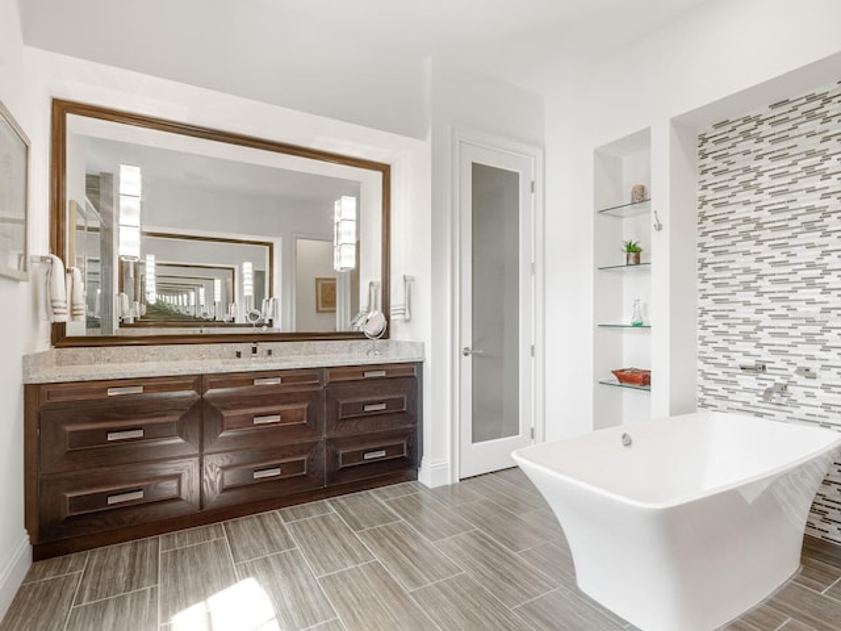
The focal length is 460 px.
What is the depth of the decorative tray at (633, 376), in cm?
310.4
